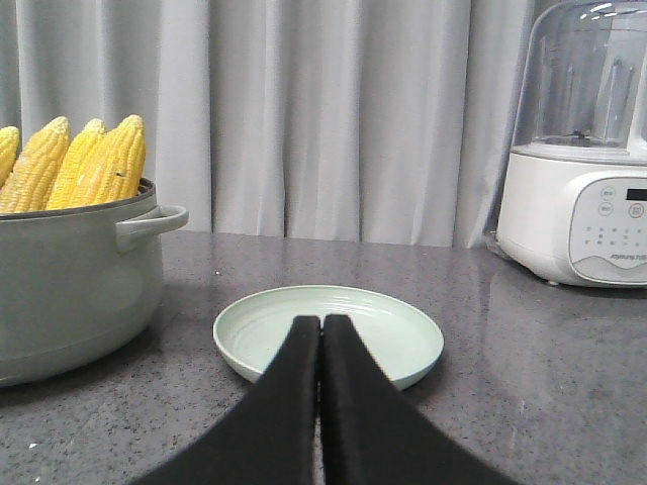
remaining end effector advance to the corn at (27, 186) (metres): 0.349
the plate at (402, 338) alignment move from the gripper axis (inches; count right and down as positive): 2.9, 7.3
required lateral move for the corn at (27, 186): left
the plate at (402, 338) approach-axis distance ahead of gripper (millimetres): 281
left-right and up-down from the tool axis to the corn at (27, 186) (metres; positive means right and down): -0.266, 0.062
